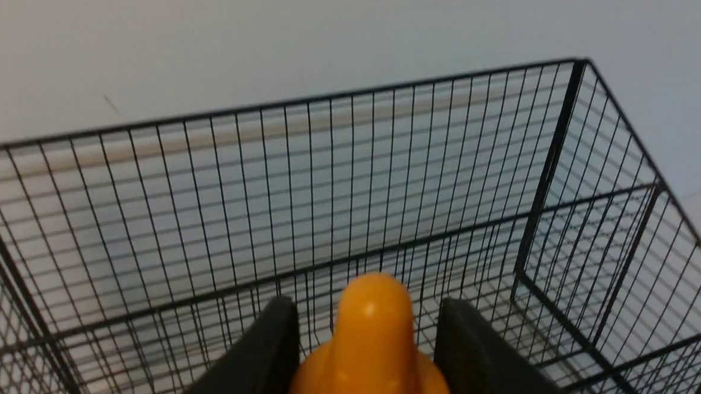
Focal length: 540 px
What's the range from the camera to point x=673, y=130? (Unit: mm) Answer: 525 mm
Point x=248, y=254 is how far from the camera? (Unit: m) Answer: 0.397 m
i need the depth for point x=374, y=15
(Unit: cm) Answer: 33.3 cm
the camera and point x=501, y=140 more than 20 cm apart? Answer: yes
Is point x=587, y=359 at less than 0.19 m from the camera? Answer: no
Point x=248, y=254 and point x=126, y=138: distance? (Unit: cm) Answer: 12.5 cm
